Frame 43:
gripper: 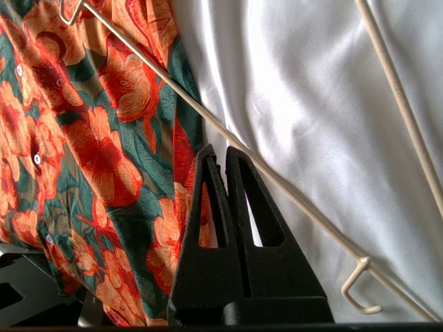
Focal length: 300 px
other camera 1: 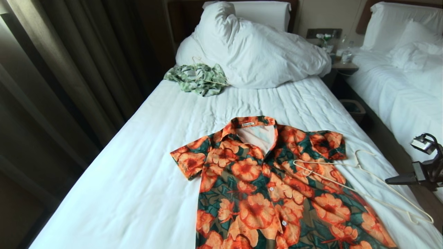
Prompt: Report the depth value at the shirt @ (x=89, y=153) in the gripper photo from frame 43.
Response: about 10.9 inches

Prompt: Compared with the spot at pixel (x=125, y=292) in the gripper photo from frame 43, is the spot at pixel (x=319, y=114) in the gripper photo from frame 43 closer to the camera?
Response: yes

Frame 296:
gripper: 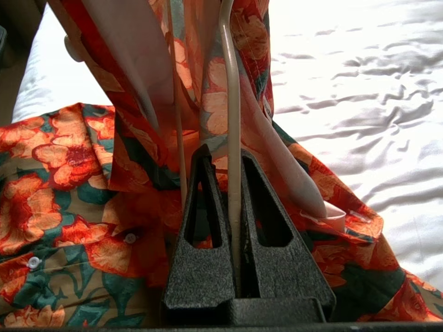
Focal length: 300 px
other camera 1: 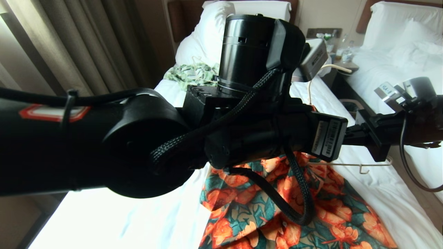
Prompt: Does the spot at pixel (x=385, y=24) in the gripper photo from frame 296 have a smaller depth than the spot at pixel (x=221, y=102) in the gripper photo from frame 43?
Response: no

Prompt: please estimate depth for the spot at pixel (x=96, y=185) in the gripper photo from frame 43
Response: about 10.4 inches

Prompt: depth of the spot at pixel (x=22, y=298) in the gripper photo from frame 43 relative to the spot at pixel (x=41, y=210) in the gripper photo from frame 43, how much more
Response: about 2.8 inches

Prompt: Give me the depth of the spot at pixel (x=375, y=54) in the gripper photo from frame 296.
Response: about 22.3 inches

